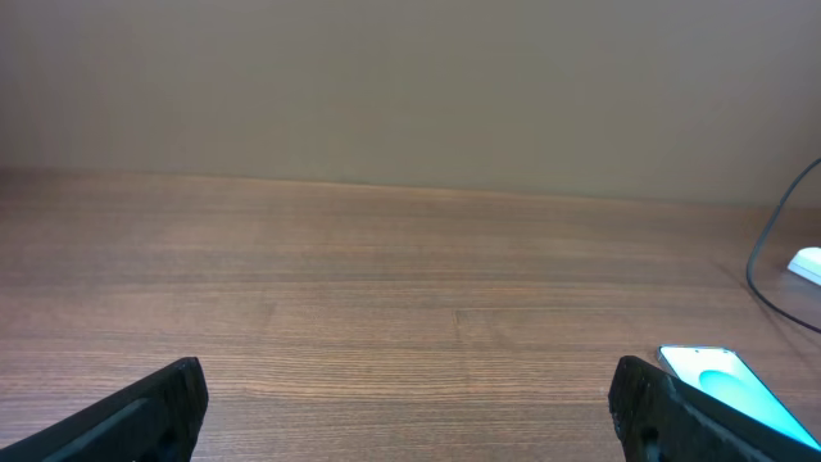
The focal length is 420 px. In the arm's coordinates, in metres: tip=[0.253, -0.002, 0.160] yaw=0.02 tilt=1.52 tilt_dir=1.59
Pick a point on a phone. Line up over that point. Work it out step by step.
Phone: pixel (708, 366)
Where the gripper would land: below the image
Offset right in the image ≈ 0.268 m
Offset up in the image ≈ 0.184 m
Image right, in the arm's axes = (cos(yaw), sin(yaw)) = (cos(0.02), sin(0.02)) = (1.000, 0.020)
Image up, in the arm's axes = (-sin(yaw), cos(yaw)) = (-0.020, 1.000)
Move = offset right × image right + offset up × image up = 0.268 × (1.000, 0.020) + 0.184 × (-0.020, 1.000) = (0.264, 0.189) m
Target = tip + move = (0.253, -0.002) + (0.264, 0.189) = (0.517, 0.187) m
Distance to move = √(0.264² + 0.189²) = 0.325 m
Lined up before moving (within 0.02 m)? 0.325 ≥ 0.02, so no
